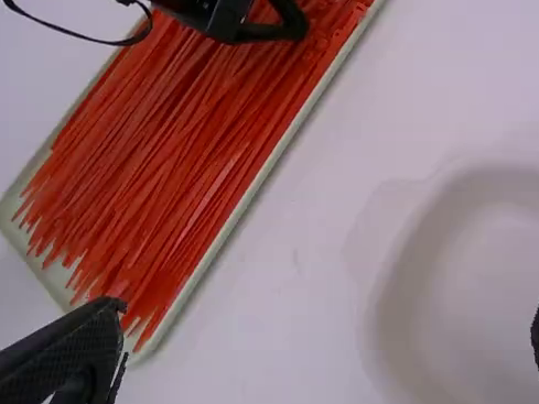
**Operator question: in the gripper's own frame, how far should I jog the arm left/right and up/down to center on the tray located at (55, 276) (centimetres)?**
The in-plane displacement from the gripper axis to the tray located at (55, 276) amounts to 23.3 cm to the left and 17.4 cm down.

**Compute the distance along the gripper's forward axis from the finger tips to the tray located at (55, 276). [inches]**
8.4 in ahead.

